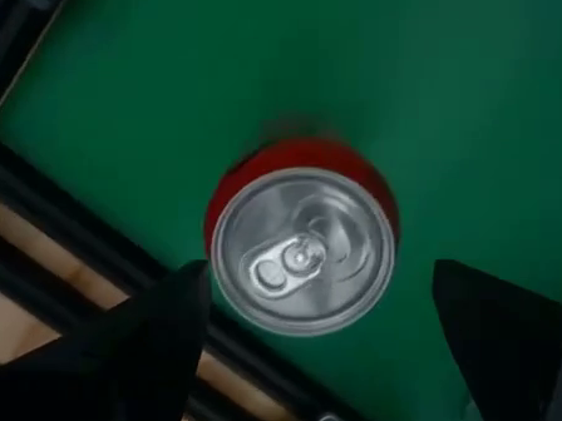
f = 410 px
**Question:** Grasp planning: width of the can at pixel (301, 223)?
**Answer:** 6.0 cm

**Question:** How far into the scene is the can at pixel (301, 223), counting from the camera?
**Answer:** 12.4 cm

